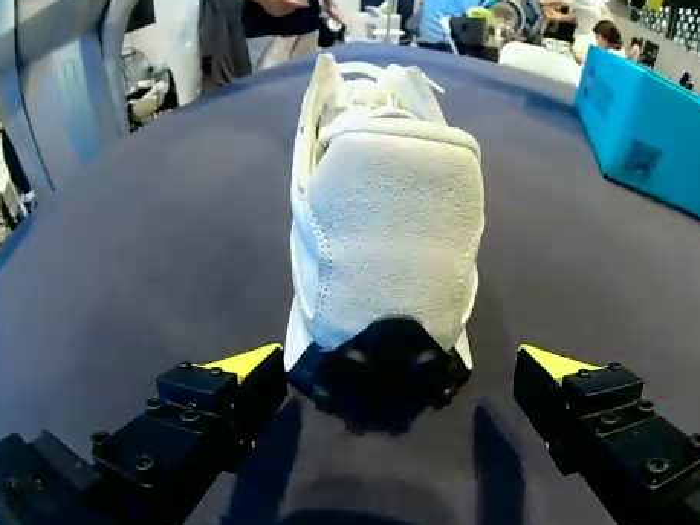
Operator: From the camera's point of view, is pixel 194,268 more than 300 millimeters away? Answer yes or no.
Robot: No
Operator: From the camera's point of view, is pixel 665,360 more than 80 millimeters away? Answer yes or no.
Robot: Yes
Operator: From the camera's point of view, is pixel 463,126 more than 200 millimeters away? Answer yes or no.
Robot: Yes
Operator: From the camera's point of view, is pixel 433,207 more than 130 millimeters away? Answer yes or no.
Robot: No
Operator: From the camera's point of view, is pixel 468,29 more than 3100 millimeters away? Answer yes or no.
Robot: No
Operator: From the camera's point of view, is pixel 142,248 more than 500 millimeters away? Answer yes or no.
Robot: No
